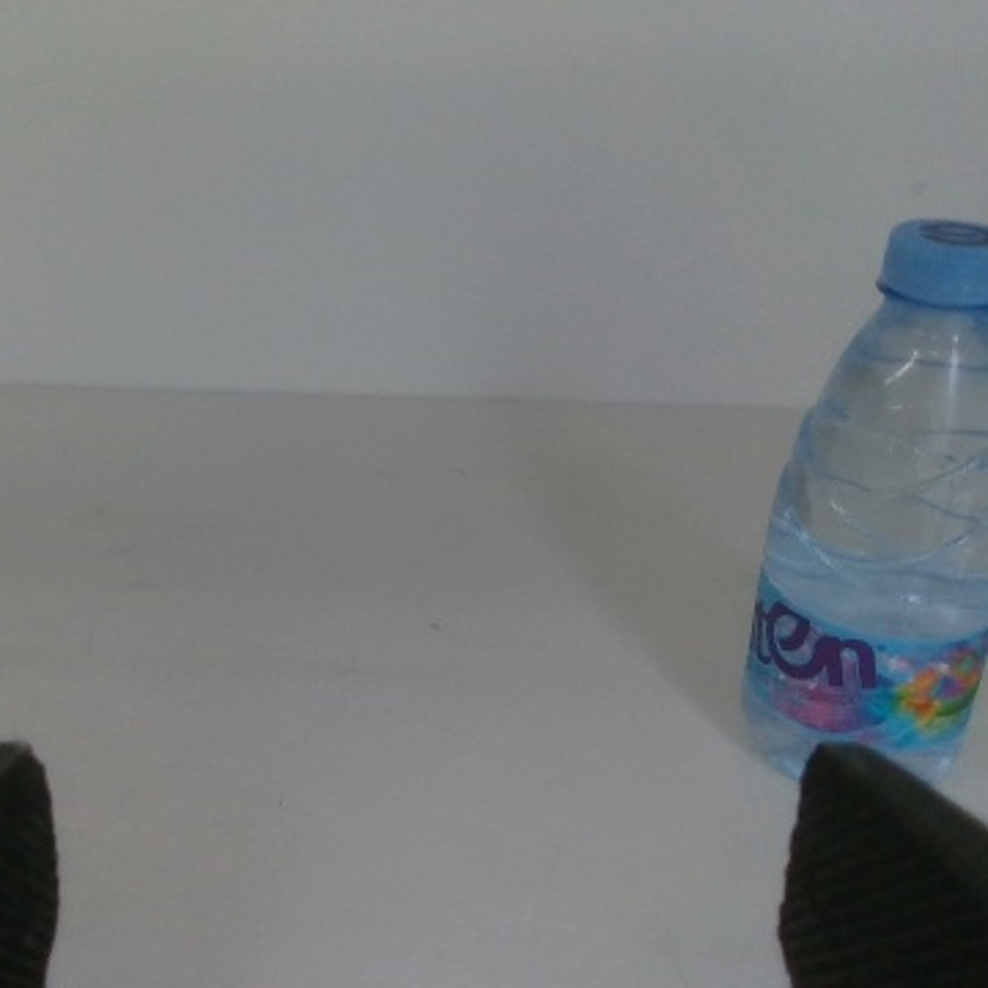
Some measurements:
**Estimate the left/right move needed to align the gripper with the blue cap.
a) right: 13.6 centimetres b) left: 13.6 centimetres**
a)

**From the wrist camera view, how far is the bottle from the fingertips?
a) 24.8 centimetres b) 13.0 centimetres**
a)

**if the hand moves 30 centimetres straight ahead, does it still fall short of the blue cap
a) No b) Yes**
a)

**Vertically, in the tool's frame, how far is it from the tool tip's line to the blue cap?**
up: 1.8 centimetres

